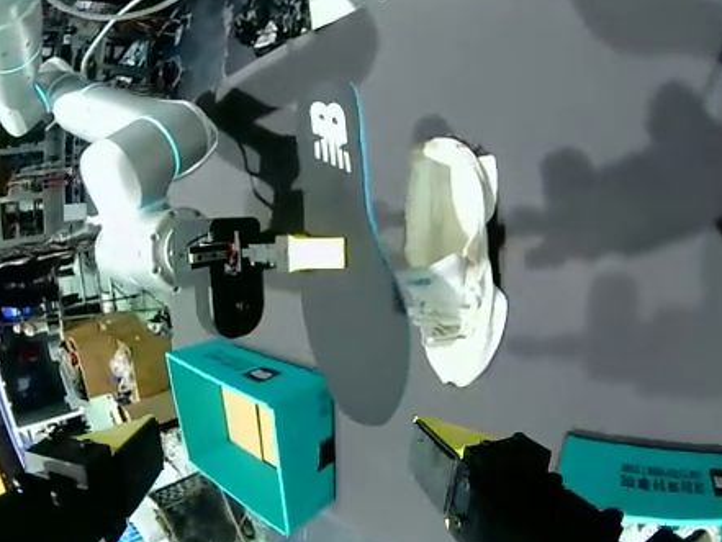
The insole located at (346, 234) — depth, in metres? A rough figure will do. 0.24
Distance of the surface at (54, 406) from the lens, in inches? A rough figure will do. 150
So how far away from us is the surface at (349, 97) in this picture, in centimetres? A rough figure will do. 22
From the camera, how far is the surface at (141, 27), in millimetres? 1860
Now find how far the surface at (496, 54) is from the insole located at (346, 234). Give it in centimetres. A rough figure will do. 34
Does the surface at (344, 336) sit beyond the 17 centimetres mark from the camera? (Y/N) Y
